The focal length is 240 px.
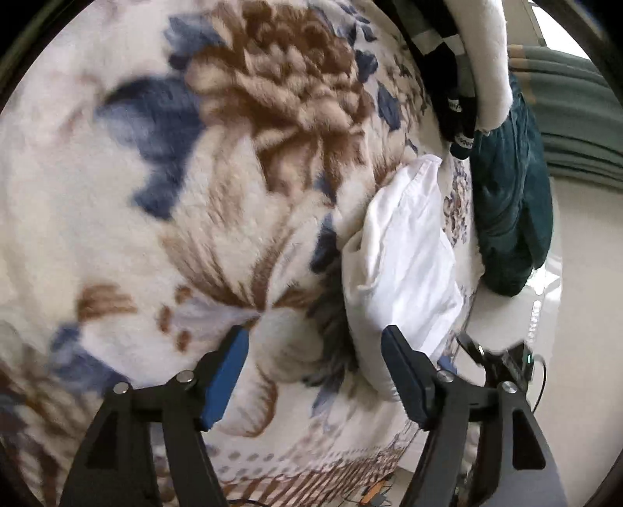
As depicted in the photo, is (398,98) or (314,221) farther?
(398,98)

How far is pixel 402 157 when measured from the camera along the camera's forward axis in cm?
22.2

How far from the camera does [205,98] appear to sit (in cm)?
8.2

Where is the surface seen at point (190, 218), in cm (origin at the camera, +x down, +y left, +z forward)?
(-2.0, 5.3, 9.2)

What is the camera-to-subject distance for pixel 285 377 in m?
0.150

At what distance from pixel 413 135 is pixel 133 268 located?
0.974 feet

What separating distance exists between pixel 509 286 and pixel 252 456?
3.650 feet

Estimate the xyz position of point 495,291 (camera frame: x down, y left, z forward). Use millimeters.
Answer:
(132, -873, 896)

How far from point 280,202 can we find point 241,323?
68 mm

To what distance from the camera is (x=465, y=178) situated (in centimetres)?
44.0

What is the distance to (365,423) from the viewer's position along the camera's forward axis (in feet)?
0.908

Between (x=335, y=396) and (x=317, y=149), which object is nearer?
(x=317, y=149)

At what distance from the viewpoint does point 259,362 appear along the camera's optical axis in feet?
0.435

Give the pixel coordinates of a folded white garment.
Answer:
[401,254]

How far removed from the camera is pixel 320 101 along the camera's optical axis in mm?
131

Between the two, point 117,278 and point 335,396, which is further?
point 335,396

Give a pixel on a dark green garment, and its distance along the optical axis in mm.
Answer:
[510, 215], 480 mm

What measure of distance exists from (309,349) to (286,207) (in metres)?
0.099

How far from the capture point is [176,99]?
73 mm
